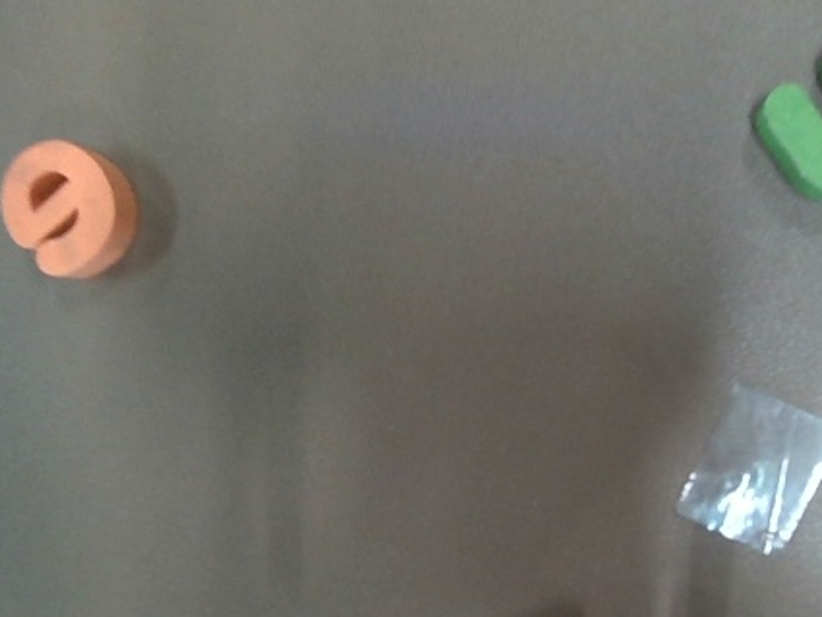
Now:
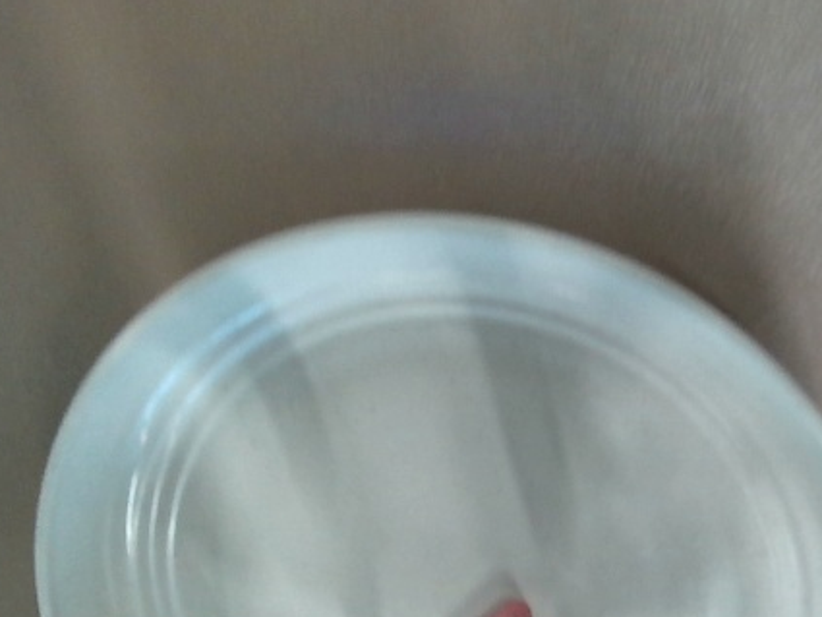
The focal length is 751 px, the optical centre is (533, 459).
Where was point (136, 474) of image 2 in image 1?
out of view
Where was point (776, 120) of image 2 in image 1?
out of view
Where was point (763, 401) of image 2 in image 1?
out of view
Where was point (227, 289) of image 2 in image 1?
out of view
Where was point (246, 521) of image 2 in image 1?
out of view
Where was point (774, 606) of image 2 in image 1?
out of view
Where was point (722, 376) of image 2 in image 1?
out of view
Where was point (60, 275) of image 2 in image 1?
out of view
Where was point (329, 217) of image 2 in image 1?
out of view
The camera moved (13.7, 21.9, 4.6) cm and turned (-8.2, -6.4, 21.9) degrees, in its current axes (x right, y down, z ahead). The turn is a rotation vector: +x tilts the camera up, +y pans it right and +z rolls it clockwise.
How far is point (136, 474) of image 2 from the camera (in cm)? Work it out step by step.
Match in image 1: out of view, so can't triangulate
Depth by eye ≈ 17.6 cm
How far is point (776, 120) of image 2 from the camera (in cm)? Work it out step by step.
Match in image 1: out of view, so can't triangulate
Depth by eye ≈ 14.8 cm
